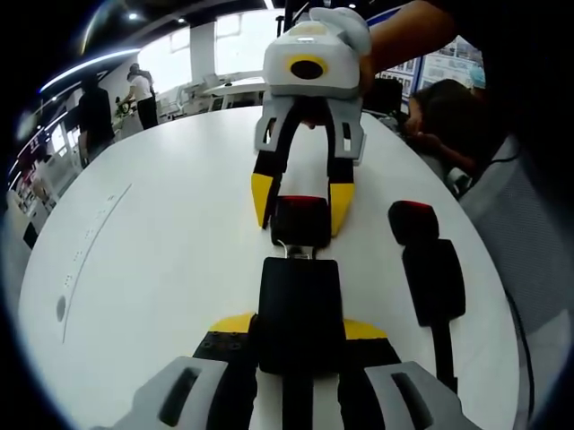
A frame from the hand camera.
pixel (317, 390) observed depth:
90 millimeters
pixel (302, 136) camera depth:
334 millimeters
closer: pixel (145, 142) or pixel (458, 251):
pixel (458, 251)
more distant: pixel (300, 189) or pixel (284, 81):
pixel (300, 189)
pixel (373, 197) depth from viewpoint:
217 millimeters
